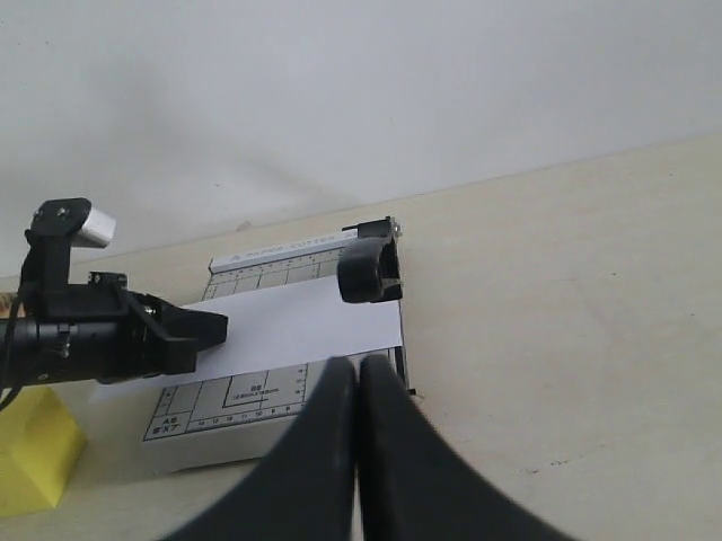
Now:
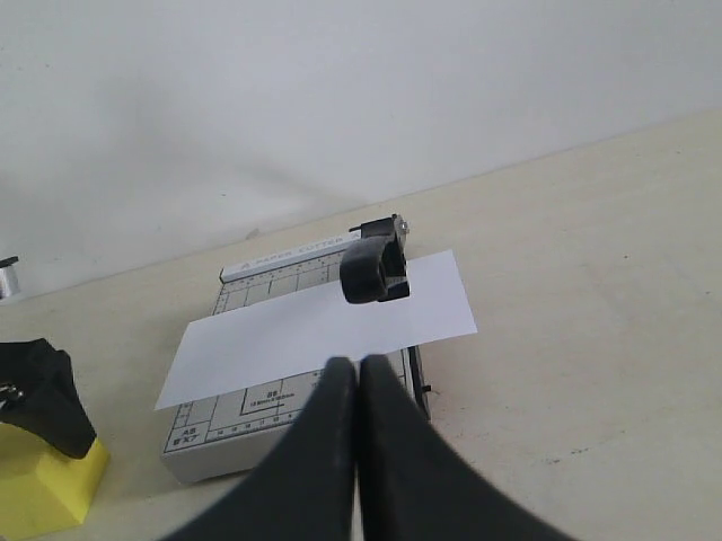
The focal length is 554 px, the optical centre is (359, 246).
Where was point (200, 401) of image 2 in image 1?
[182, 391]
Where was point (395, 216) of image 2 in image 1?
[389, 219]
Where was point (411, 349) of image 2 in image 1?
[397, 350]
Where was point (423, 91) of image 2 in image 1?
[425, 96]
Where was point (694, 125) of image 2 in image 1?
[688, 149]
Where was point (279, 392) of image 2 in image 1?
[263, 387]
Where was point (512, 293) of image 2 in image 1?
[501, 302]
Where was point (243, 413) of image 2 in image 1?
[225, 405]
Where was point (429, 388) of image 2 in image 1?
[413, 391]
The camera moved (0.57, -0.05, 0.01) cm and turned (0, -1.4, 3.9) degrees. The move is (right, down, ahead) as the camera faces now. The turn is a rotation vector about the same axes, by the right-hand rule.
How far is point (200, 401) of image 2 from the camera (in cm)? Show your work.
Match in image 1: (182, 391)
Lens distortion: small
Without the rotation = (182, 391) rotated by (0, 1.4, -3.9) degrees = (207, 401)
Disparity in x = 207 - 200 = 7 px, too small to triangulate
Depth ≈ 41.8 cm
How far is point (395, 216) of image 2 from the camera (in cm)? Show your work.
Match in image 1: (389, 219)
Lens distortion: small
Without the rotation = (389, 219) rotated by (0, 1.4, -3.9) degrees = (401, 217)
Disparity in x = 401 - 395 = 6 px, too small to triangulate
Depth ≈ 55.4 cm
